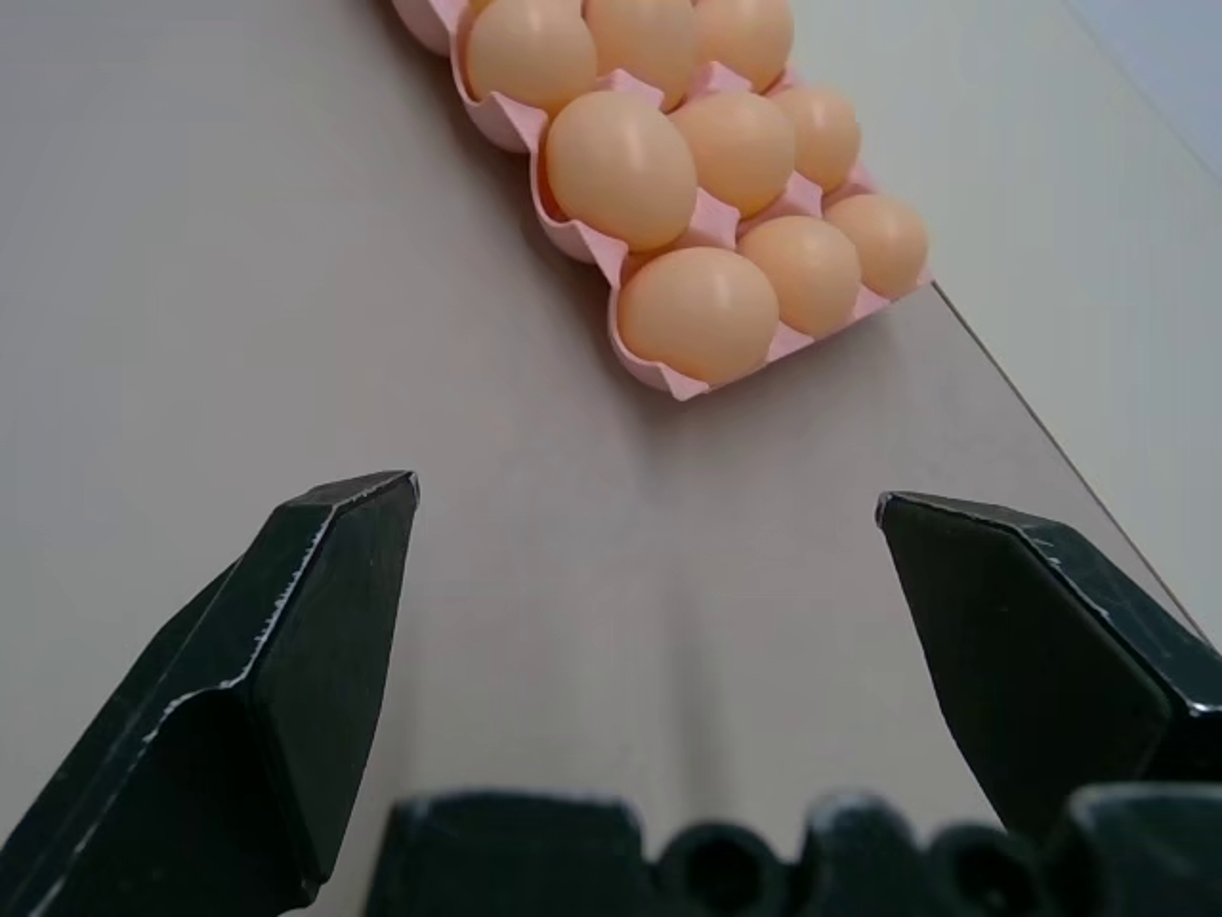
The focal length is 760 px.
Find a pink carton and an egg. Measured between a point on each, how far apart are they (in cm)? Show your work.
Pink carton: at (516, 125), depth ~ 20.9 cm
Egg: at (697, 310), depth ~ 20.0 cm
Offset in the image plane ~ 7.3 cm
Depth offset = 20.9 - 20.0 = 0.9 cm
Straight-line distance = sqrt(offset in the image plane**2 + depth offset**2) = sqrt(7.3**2 + 0.9**2) = 7.4 cm
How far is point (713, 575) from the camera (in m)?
0.205
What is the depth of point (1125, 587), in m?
0.066
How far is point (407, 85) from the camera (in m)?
0.246
